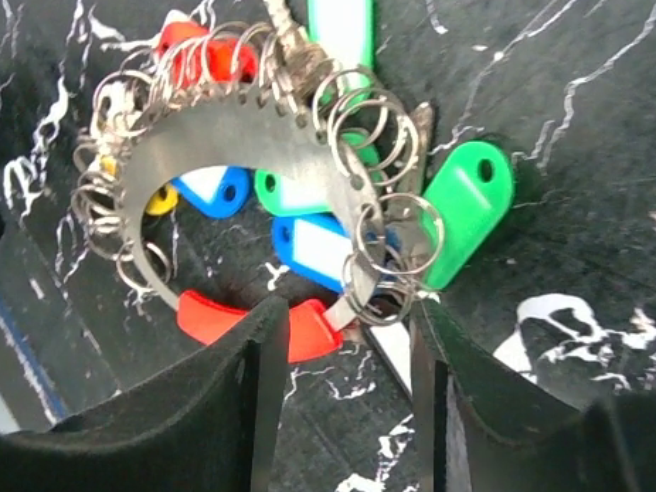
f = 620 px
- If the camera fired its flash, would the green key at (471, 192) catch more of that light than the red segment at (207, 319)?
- Yes
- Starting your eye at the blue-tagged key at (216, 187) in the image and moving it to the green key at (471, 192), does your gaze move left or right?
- Right
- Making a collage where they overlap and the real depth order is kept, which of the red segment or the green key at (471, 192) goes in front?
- The green key
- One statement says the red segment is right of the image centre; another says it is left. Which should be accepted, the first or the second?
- The second
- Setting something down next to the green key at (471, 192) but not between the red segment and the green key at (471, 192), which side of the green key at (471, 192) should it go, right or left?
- Right
